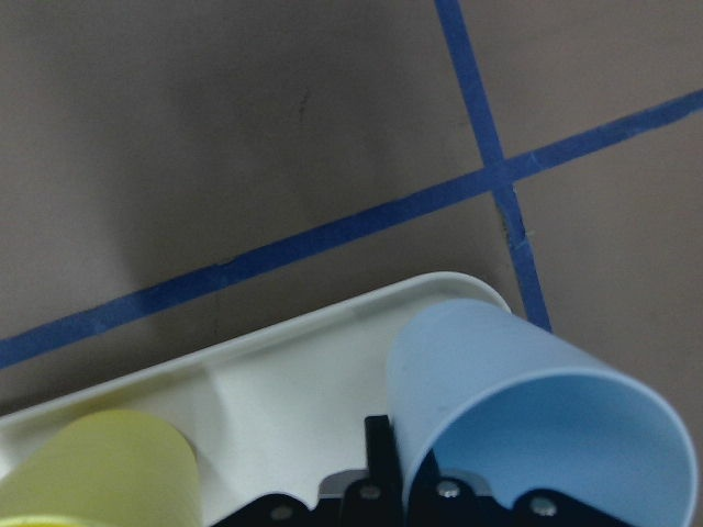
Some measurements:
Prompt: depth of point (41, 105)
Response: 179 millimeters.

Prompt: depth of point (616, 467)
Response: 152 millimeters.

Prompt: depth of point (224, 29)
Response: 189 millimeters.

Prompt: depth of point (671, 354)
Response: 251 millimeters.

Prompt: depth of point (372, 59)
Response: 202 millimeters.

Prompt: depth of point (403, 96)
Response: 206 millimeters.

